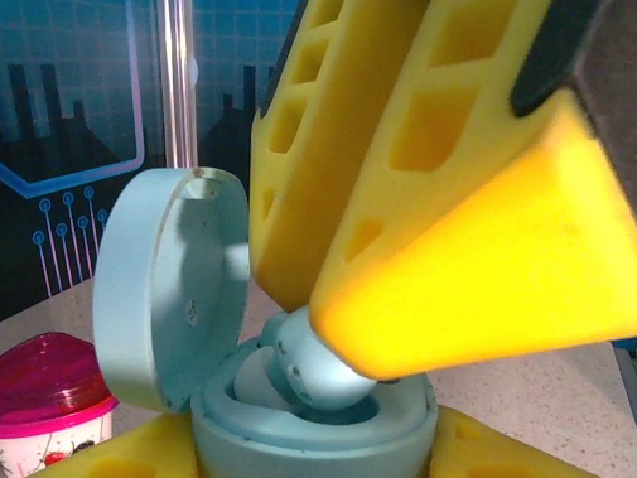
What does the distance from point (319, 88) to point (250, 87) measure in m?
0.735

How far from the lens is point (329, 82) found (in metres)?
0.076

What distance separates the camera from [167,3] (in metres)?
0.747

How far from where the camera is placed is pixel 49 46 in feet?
1.974

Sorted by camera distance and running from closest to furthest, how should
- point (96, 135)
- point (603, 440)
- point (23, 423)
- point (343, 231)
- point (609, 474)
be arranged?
point (343, 231) → point (23, 423) → point (609, 474) → point (603, 440) → point (96, 135)

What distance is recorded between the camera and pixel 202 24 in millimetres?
770

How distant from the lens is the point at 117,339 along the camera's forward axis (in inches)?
2.45

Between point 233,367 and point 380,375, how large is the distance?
0.029 metres

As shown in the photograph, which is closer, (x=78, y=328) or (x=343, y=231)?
(x=343, y=231)

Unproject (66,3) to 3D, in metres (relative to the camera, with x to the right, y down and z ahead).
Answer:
(-0.315, -0.294, 0.613)

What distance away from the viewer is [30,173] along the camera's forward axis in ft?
1.978

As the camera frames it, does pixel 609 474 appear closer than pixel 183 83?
Yes

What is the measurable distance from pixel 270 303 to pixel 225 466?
606 millimetres

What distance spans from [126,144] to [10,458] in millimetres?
532

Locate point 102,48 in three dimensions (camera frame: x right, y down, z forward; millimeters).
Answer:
(-297, -262, 676)

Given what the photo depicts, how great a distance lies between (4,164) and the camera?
1.864ft

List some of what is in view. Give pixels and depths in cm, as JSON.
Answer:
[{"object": "light blue charging case", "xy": [308, 469], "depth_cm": 6.0}, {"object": "magenta-lidded cup", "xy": [34, 400], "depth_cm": 30.5}, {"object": "earbud", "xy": [327, 368], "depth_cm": 6.7}]

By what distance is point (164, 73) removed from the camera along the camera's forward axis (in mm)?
780
